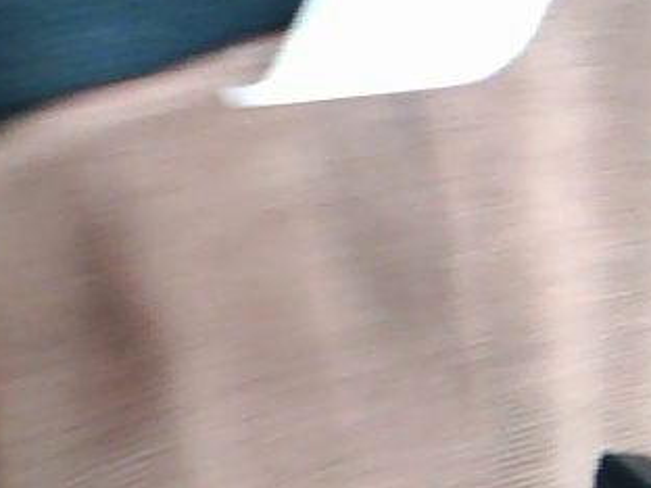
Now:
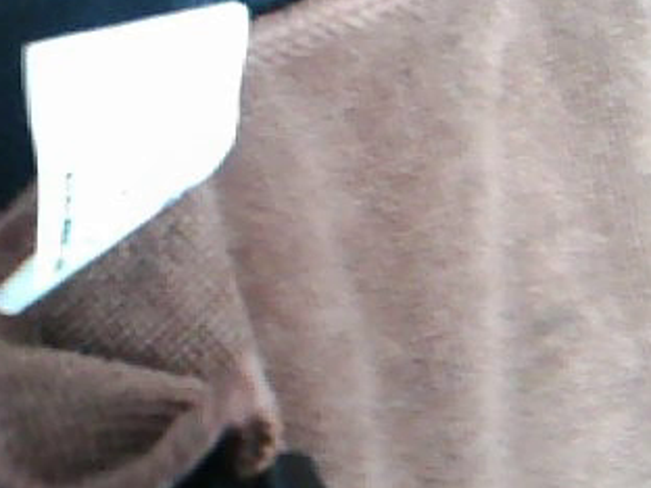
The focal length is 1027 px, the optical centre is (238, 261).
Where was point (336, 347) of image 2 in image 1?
[553, 238]
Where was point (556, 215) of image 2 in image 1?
out of view
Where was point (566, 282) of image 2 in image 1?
out of view
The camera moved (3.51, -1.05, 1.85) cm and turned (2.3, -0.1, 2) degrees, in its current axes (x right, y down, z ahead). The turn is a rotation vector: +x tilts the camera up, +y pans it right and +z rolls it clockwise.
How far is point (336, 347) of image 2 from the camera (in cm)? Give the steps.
In image 1: (553, 238)
Lens distortion: small
Corrected for the turn = (553, 238) rotated by (-2.3, 0.1, -2) degrees = (555, 268)
Disparity in x = 555 - 336 = 219 px
Pixels from centre = 555 - 238 = 317 px
Depth = (focal length × move right - pixels from centre × move ahead) / disparity = (1027 × 3.51 - 317 × 1.85) / 219 = (3604.77 - 586.45) / 219 = 3018.32 / 219 = 13.8 cm
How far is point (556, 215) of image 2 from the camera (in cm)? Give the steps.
In image 1: out of view, so can't triangulate
Depth by eye ≈ 15.5 cm
